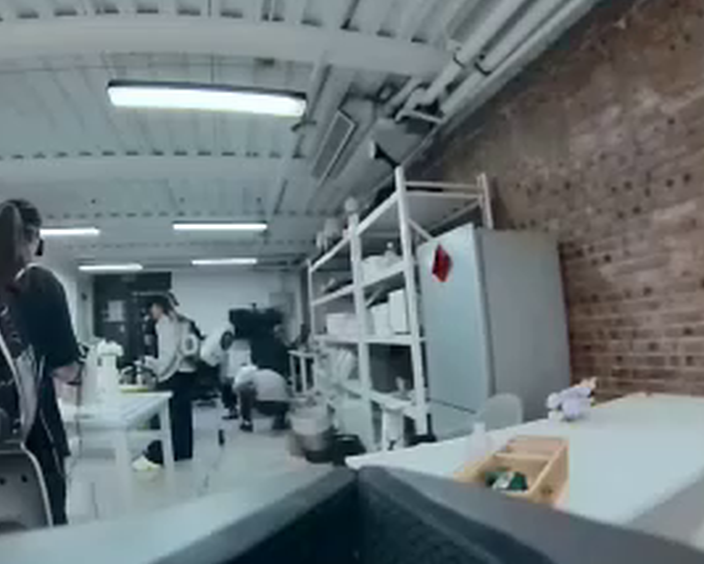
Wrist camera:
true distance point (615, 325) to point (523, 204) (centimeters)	90.6
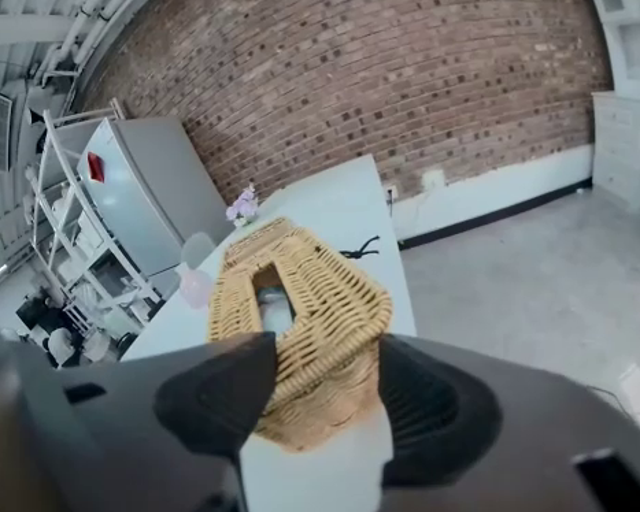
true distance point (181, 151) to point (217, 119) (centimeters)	31.1
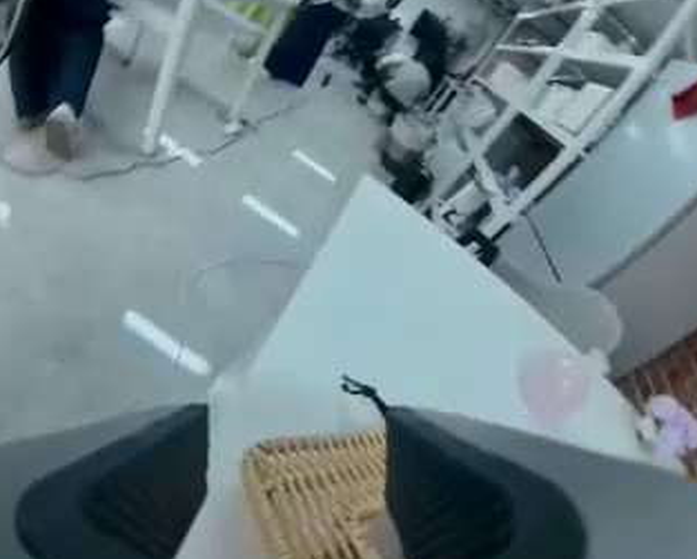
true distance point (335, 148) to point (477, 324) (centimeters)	222.3
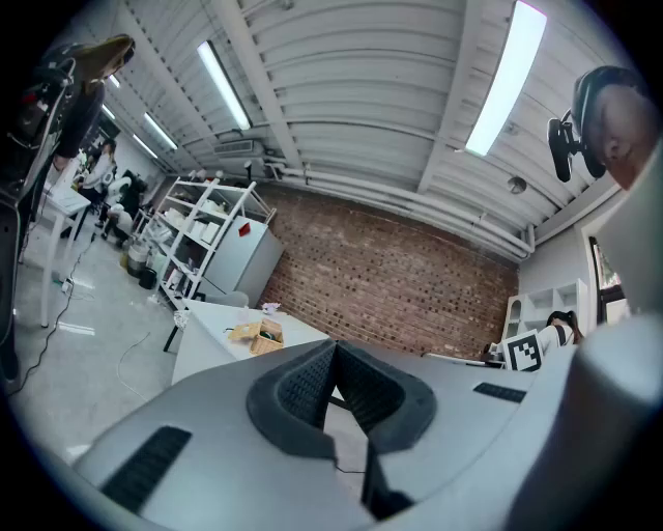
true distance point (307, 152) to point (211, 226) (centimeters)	177.7
